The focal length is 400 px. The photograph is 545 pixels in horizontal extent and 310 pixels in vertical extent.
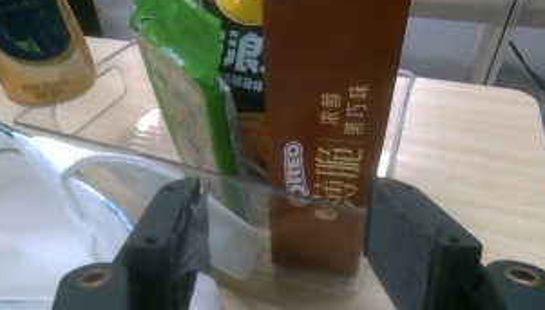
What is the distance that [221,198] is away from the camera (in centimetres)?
23.0

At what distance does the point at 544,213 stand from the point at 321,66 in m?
0.236

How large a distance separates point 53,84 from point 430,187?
281mm

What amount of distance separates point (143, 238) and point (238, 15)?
0.189 metres

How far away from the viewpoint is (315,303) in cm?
23.8

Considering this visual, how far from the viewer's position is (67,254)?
247 millimetres

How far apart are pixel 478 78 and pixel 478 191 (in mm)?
1465

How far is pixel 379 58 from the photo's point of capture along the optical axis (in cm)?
15.6

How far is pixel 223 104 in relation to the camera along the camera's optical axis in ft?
0.635

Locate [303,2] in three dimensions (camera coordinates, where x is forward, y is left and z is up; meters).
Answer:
(0.148, -0.011, 0.055)

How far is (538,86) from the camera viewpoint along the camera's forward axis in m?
1.696

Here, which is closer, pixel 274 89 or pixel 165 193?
pixel 165 193

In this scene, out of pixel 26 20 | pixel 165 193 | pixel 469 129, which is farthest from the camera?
pixel 469 129

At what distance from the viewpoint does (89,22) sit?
1.423 m

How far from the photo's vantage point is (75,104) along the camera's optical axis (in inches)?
17.44

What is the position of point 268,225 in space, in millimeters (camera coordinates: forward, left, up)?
(234, 2, -42)

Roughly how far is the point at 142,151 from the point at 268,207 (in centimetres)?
19.3

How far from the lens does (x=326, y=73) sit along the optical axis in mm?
164

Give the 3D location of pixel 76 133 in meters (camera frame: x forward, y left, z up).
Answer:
(0.395, 0.201, 0.022)

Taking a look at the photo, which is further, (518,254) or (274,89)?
(518,254)

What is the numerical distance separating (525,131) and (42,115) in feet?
1.371

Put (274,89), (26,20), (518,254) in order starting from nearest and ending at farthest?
(274,89) < (26,20) < (518,254)
